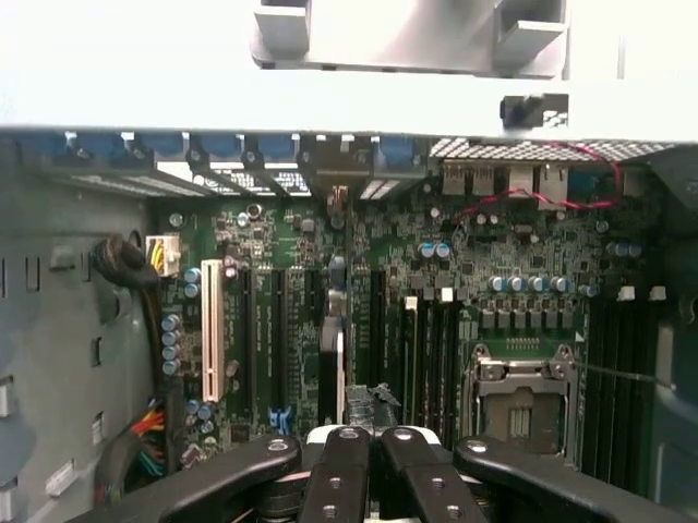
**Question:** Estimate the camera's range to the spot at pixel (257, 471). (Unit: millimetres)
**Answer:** 91

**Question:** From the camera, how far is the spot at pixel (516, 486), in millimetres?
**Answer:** 91

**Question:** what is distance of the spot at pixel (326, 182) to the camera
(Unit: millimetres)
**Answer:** 180

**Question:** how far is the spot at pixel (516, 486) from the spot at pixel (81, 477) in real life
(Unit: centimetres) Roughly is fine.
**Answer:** 20

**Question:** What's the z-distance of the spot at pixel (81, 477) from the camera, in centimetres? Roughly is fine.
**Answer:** 20

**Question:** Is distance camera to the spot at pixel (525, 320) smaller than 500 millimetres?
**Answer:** yes

